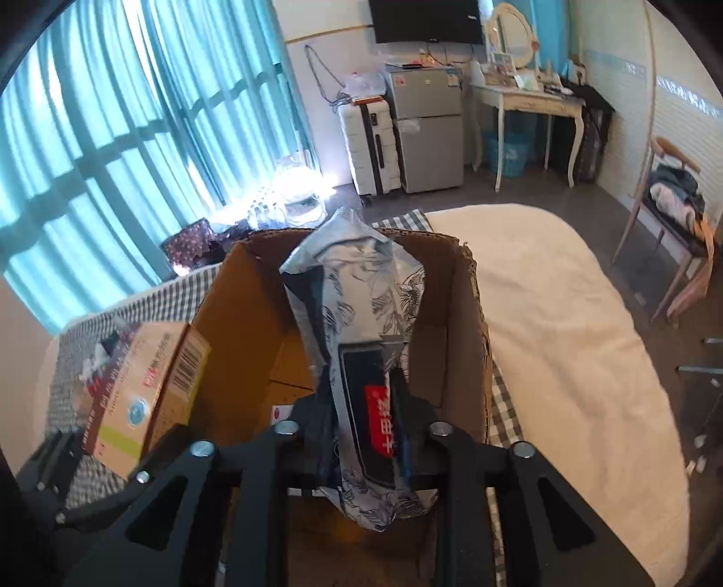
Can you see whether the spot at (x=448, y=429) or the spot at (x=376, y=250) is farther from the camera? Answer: spot at (x=376, y=250)
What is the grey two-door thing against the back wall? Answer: It is a small refrigerator.
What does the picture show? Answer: A black gripper holds a silver packet over an open cardboard box on a bed, in a room with blue curtains, a small fridge and a dressing table.
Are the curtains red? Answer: No, they're blue.
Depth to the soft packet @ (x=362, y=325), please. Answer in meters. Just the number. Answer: 0.089
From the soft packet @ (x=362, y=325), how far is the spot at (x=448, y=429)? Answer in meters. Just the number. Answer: 0.043
